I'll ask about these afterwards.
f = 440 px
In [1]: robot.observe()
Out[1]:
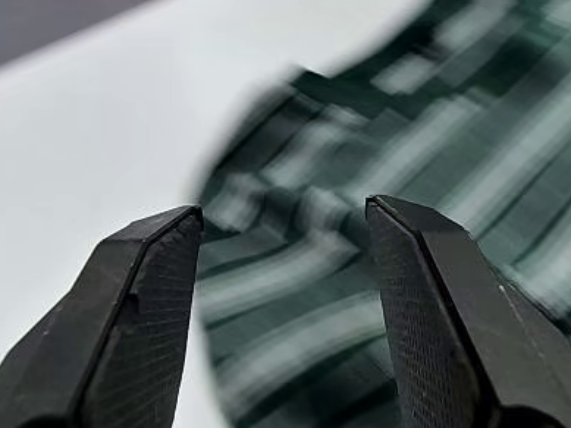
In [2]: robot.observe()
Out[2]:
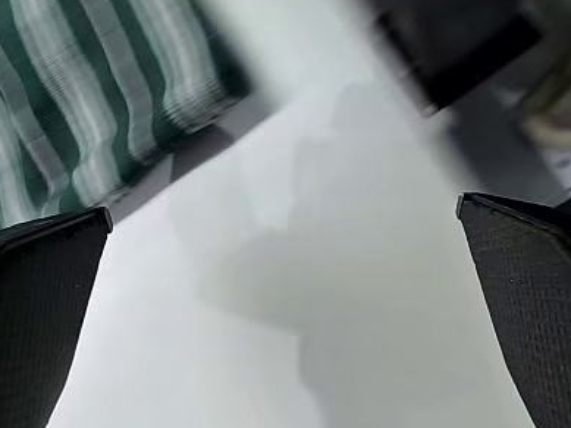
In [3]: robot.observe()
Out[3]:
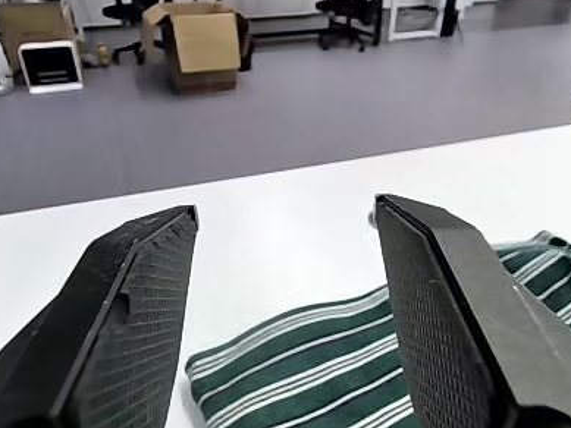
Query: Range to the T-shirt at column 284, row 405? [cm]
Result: 26.1
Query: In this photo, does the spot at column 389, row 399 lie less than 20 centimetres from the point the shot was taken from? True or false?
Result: False
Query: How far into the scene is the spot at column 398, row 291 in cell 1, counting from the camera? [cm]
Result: 8.2
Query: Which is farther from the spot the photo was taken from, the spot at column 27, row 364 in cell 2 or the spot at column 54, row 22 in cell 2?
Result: spot at column 54, row 22 in cell 2
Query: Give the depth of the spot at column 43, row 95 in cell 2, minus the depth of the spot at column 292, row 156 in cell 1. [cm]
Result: -8.5
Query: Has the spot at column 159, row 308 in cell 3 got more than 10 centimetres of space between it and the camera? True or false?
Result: False
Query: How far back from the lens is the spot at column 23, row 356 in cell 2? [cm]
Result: 6.8
